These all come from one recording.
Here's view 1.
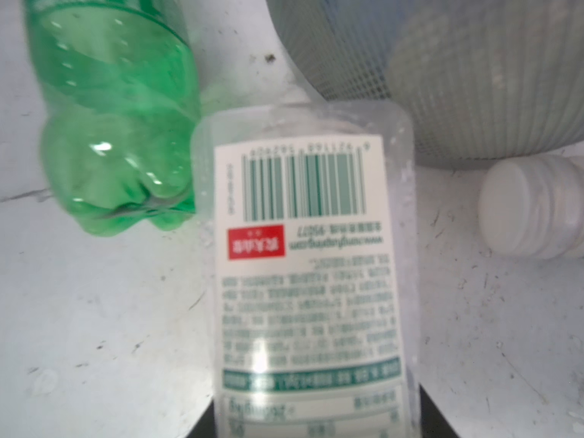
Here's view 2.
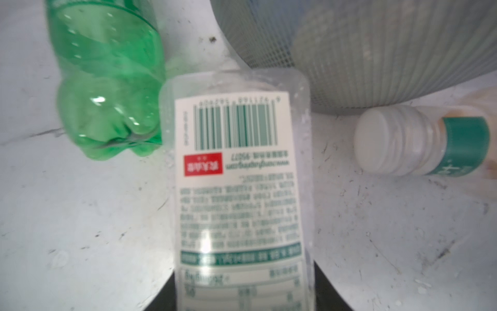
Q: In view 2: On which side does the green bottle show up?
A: Left
